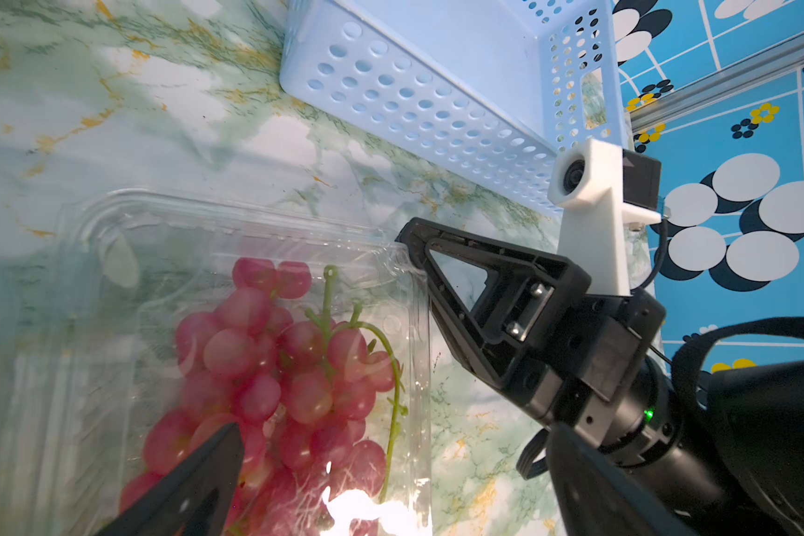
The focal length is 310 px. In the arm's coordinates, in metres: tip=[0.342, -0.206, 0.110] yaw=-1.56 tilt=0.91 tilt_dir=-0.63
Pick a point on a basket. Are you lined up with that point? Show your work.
Basket: at (445, 78)
Spot straight below the gripper: (279, 394)
Gap right in the image ≈ 0.050 m
Gap up in the image ≈ 0.155 m
Image right, in the arm's axes = (cos(yaw), sin(yaw)) = (cos(-1.56), sin(-1.56)) = (0.011, -1.000)
Image up, in the arm's axes = (-sin(yaw), cos(yaw)) = (1.000, 0.011)
Move = gap right * image right + gap up * image up = 0.050 * (0.011, -1.000) + 0.155 * (1.000, 0.011) = (0.156, -0.048) m
New position = tip + move = (0.342, -0.206) + (0.156, -0.048) = (0.498, -0.254) m
Distance to move = sqrt(0.156^2 + (-0.048)^2) = 0.163 m
Lined up (within 0.02 m)? 0.163 >= 0.02, so no
